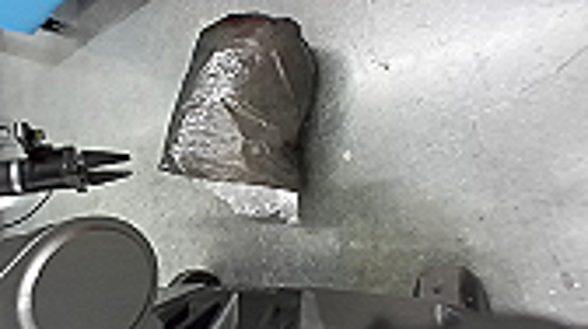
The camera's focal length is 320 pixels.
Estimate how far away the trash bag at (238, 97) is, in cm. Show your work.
Real size: about 21.7 cm
Edge pixels: (184, 89), (309, 109)
Size in pixels = sqrt((309 - 184)^2 + (109 - 89)^2) = 127 px
Distance = focal length * real size / size in pixels = 320 * 21.7 / 127 = 54.7 cm
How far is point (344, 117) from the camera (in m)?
0.61
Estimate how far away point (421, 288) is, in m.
0.41
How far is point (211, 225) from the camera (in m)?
0.82
